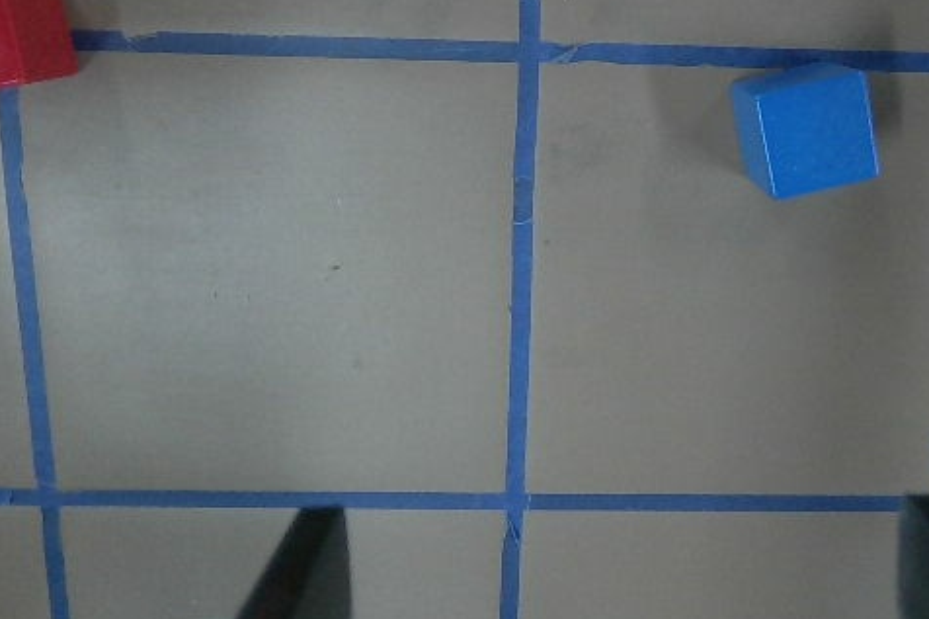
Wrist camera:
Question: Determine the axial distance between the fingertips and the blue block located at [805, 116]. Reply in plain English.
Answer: The blue block located at [805, 116] lies ahead of the gripper tips, along the gripper axis, by 9.5 inches.

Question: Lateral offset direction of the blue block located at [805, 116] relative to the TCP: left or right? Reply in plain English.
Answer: Aligning the TCP with the blue block located at [805, 116] requires a shift to the right.

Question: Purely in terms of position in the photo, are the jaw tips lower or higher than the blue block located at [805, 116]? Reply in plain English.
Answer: The jaw tips are lower in the photo.

